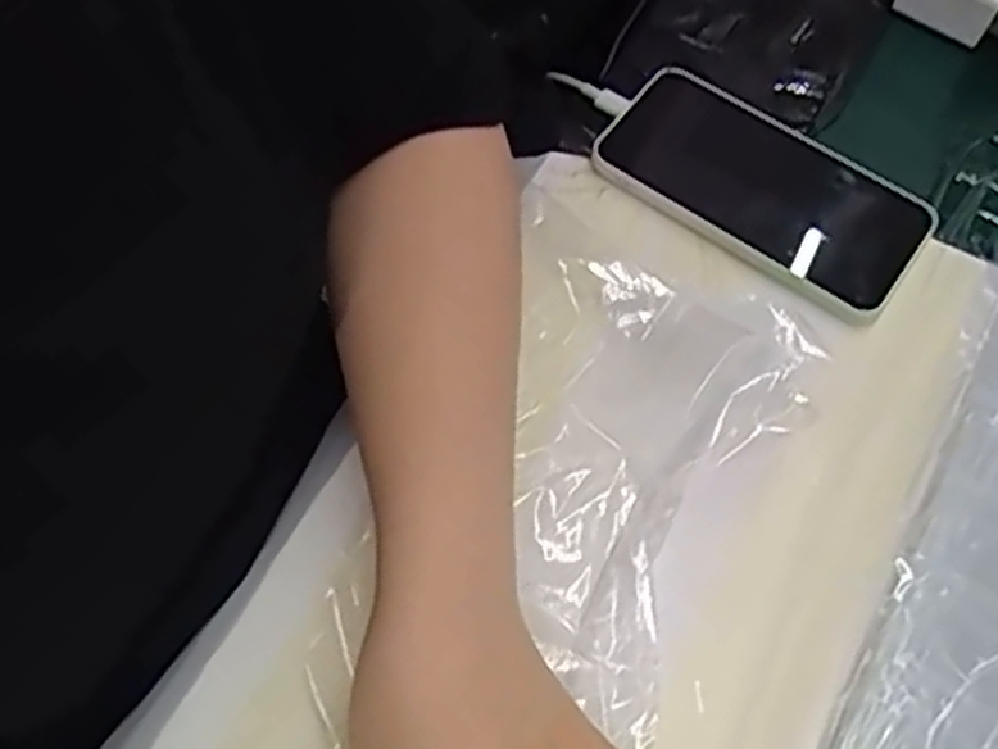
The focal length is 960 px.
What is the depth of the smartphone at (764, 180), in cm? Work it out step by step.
Edge pixels: (625, 108), (906, 272)
True span parallel to the image plane ≈ 16.2 cm
Apparent span = √((906 − 625)² + (272 − 108)²) = 325 px
Depth = focal length × true span ÷ apparent span = 960 × 16.2 ÷ 325 = 47.9 cm
